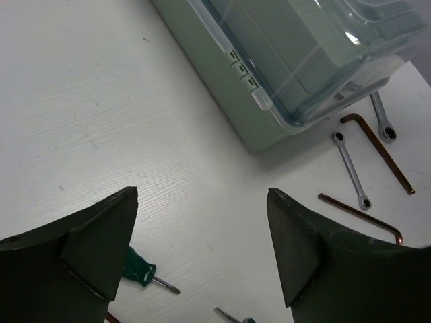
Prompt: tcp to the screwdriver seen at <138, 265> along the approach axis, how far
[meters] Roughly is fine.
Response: 0.01 meters

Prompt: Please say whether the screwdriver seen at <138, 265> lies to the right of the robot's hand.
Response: no

